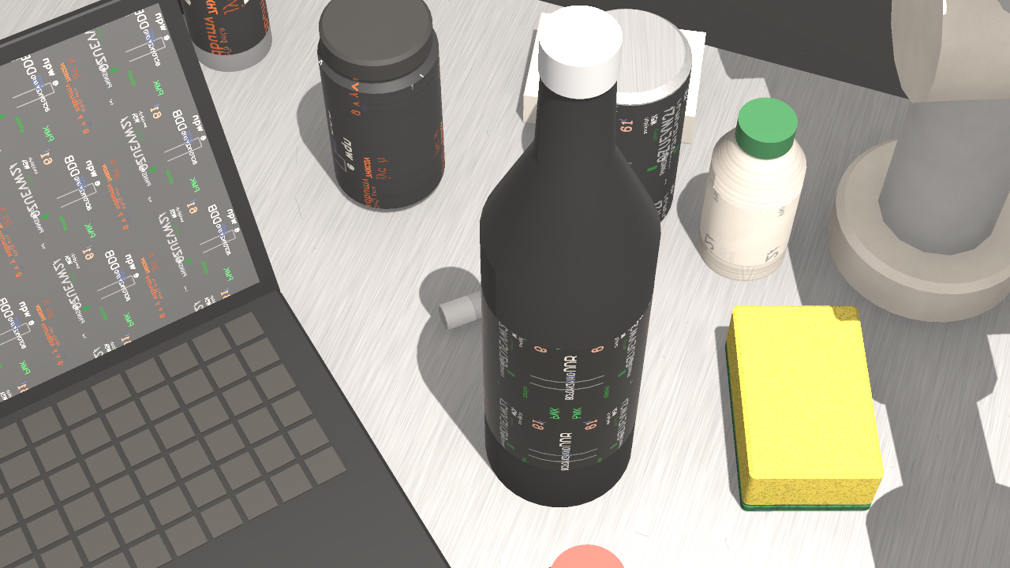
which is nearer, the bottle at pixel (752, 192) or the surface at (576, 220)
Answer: the surface at (576, 220)
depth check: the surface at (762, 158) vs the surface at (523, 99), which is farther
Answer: the surface at (523, 99)
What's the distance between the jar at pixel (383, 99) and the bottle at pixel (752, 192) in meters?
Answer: 0.196 meters
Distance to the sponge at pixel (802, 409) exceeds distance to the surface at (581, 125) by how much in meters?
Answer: 0.197 meters
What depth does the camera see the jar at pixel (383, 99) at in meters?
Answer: 0.806 meters
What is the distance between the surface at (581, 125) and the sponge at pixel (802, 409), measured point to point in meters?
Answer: 0.260 meters
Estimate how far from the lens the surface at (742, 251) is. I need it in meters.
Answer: 0.838 meters
